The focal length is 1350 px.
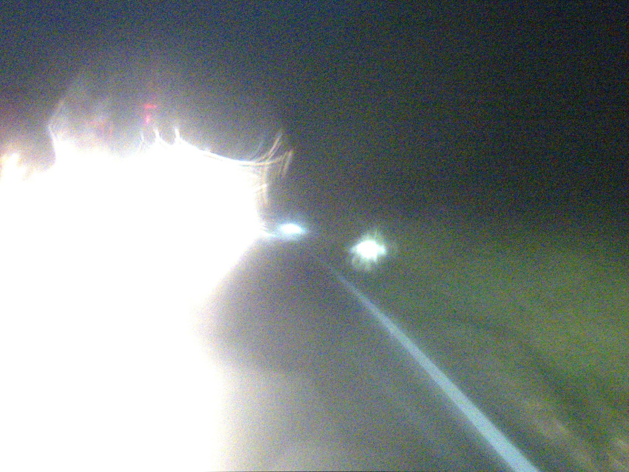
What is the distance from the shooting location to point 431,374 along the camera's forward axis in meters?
12.8

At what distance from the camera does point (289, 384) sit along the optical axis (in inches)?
470

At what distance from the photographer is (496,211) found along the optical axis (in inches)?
1271

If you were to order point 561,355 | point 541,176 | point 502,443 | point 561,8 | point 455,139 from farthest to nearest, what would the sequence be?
point 455,139 > point 541,176 > point 561,8 > point 561,355 > point 502,443

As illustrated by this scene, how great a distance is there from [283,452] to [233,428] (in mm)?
1093

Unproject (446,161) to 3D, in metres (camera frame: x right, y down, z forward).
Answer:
(4.90, -2.73, 50.09)

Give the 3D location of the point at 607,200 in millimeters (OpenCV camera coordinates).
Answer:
(5283, -642, 24248)

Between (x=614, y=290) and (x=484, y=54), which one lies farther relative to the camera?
(x=484, y=54)

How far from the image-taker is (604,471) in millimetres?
8014

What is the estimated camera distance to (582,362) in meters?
13.8

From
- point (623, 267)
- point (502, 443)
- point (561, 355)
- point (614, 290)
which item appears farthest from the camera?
point (623, 267)

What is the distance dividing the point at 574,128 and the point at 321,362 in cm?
1451

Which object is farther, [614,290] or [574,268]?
[574,268]

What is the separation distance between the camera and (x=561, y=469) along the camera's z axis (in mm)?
8105

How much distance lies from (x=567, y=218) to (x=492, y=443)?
15737mm

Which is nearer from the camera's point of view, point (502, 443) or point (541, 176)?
point (502, 443)

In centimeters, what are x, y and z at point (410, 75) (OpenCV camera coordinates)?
(386, -639, 5397)

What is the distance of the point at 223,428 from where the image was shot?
9491 millimetres

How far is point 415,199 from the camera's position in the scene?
46.1 meters

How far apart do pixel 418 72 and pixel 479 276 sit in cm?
3000

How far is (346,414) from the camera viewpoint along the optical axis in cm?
1021

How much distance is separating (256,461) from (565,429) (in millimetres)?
2482

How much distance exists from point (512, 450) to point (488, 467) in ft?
1.81
